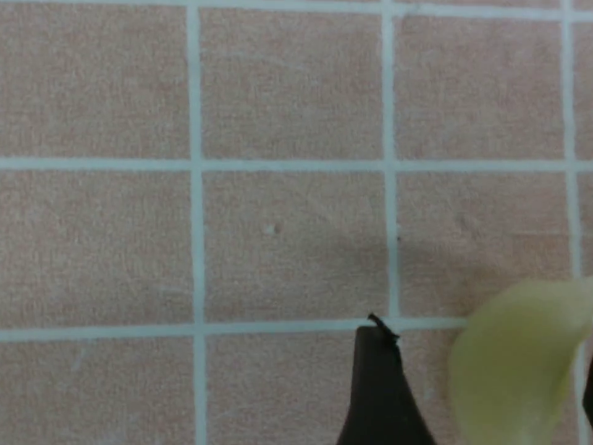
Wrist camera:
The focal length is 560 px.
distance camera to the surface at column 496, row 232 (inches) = 5.7
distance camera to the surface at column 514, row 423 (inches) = 5.5
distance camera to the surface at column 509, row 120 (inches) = 5.9
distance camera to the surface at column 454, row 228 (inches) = 5.7
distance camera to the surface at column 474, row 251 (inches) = 5.7
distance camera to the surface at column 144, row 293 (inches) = 5.2
